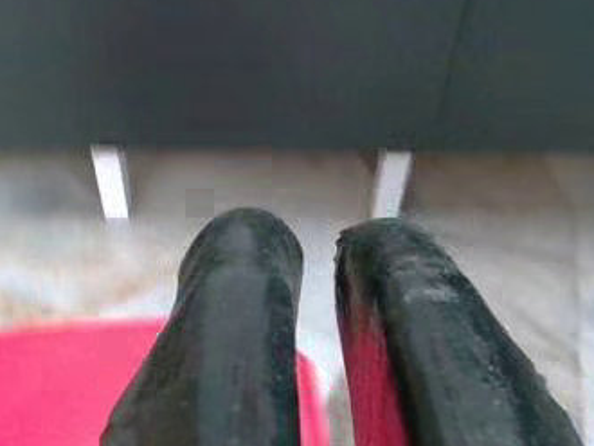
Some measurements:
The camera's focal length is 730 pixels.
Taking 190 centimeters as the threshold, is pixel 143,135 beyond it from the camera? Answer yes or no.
no
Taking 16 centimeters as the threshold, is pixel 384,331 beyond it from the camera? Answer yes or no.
no
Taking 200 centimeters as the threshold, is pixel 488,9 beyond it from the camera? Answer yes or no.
no
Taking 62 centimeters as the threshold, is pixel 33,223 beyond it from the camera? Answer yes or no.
yes
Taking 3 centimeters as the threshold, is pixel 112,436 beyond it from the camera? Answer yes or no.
yes
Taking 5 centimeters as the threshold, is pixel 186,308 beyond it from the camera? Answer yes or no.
yes
